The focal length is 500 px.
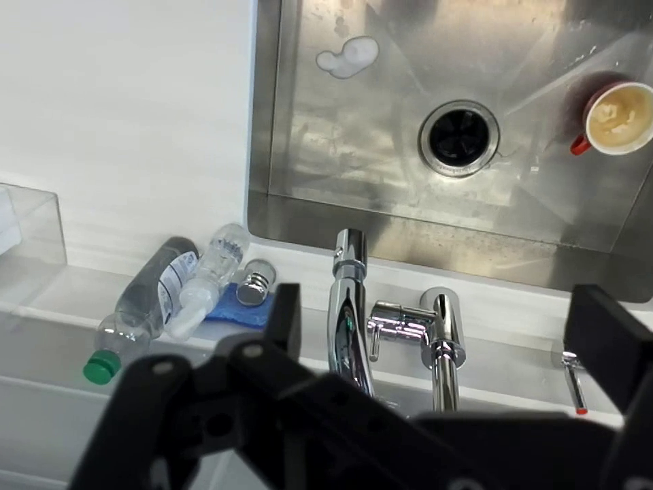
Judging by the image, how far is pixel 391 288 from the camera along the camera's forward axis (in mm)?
690

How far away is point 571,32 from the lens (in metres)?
0.67

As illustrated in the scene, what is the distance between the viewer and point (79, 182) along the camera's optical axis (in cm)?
67.3

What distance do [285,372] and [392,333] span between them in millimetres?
523

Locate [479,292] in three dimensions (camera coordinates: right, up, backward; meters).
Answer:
(0.209, -0.065, -0.678)

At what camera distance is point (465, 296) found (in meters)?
0.68

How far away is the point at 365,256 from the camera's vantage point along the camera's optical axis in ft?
1.35

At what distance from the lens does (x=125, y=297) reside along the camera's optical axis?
1.913 ft

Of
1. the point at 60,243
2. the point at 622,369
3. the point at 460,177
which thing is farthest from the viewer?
the point at 460,177

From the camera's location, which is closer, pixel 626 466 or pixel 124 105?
pixel 626 466

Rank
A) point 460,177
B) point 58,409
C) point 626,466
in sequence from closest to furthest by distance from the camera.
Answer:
point 626,466 < point 58,409 < point 460,177

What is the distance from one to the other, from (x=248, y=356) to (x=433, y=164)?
714 millimetres

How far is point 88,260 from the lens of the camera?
73.5 centimetres

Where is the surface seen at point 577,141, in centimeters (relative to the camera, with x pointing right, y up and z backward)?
(36.1, 14.9, -71.1)

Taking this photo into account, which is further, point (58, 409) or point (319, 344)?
point (319, 344)

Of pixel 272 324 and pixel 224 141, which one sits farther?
pixel 224 141

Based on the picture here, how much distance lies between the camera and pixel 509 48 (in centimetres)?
69.0

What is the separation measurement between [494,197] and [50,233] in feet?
2.19

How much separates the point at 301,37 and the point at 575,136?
1.407ft

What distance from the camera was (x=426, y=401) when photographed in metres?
0.59

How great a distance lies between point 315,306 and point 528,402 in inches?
11.97

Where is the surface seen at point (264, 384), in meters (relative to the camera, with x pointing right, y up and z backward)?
(-0.013, -0.029, -0.103)

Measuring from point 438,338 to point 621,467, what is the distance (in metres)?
0.55
